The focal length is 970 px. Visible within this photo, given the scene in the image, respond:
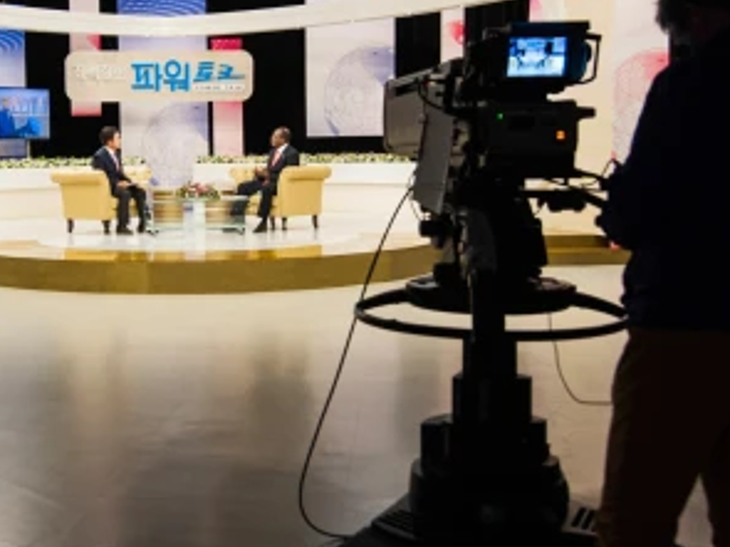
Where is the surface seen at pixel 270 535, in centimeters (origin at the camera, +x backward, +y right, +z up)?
(-290, -29, -77)

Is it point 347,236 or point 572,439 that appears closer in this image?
point 572,439

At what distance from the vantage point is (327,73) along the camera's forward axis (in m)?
15.0

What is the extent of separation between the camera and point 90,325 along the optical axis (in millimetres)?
6195

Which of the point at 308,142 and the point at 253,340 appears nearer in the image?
the point at 253,340

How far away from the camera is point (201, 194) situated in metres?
11.8

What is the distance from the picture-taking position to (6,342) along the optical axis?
5.58 meters

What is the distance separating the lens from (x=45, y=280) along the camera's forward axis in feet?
25.5

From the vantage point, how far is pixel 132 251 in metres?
8.34

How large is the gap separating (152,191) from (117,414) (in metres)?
8.49

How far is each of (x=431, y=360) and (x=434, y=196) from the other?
3.30 meters

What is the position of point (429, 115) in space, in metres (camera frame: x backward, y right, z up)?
(-2.39, 0.14, 0.38)

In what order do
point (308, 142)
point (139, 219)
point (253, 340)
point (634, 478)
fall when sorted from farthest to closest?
point (308, 142)
point (139, 219)
point (253, 340)
point (634, 478)

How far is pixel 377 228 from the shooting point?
39.6 feet

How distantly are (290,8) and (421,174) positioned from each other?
474 inches

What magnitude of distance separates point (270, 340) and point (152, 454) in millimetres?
2240

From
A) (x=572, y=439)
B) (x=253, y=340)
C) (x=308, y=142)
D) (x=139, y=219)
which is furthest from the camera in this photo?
(x=308, y=142)

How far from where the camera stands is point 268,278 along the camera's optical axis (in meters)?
7.78

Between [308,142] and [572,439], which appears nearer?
[572,439]

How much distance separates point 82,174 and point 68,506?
703 cm

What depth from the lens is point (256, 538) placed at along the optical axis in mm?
2869

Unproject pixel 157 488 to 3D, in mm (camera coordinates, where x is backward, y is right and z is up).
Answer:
(-3245, -709, -731)

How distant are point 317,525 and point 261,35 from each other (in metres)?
14.6
